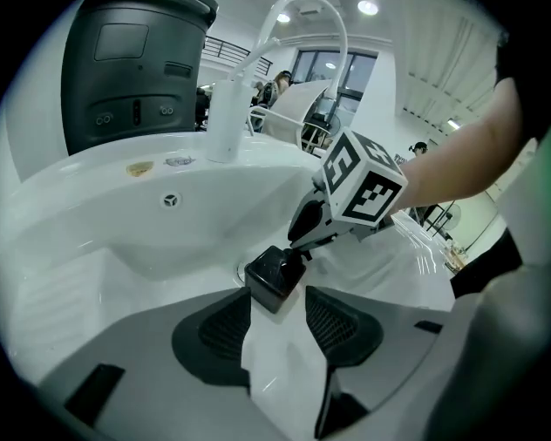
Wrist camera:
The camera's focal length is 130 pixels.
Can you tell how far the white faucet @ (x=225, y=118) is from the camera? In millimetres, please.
~143 millimeters
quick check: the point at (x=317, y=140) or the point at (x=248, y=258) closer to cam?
the point at (x=248, y=258)
